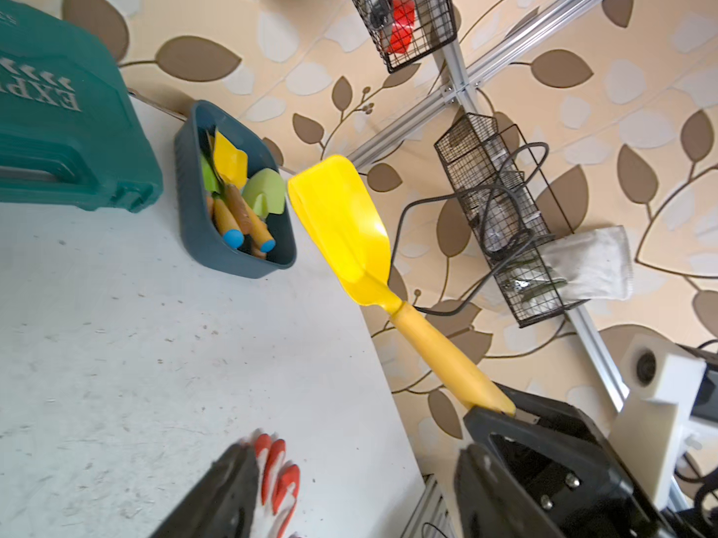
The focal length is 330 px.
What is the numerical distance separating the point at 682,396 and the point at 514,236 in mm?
412

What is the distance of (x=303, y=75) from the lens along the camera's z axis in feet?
1.94

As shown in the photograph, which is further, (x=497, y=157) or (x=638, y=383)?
(x=497, y=157)

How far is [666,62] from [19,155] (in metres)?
0.94

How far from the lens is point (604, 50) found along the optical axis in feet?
2.12

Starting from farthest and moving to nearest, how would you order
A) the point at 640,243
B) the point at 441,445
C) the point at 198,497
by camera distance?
the point at 441,445
the point at 640,243
the point at 198,497

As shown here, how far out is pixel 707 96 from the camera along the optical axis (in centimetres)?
57.8

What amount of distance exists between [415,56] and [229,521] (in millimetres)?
456

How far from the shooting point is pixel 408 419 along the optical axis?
784 millimetres

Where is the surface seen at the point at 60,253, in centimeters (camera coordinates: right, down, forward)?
(-27.6, -1.3, 30.4)

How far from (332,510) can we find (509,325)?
0.48 metres

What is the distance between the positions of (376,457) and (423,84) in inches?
28.48

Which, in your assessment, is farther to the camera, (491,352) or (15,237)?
(491,352)

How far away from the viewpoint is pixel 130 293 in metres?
0.34

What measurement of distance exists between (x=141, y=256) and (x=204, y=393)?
0.529ft

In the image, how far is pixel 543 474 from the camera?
20.7cm

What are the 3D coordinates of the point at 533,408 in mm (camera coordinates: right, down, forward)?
(120, 89, 225)

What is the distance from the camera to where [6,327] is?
0.825ft

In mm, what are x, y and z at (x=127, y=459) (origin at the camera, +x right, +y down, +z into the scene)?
(-199, 154, 281)

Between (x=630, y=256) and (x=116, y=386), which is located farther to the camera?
(x=630, y=256)

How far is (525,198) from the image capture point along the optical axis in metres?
0.66

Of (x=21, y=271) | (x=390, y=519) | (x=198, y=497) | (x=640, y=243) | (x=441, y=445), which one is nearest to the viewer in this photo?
(x=198, y=497)

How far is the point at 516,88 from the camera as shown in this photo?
0.71 metres
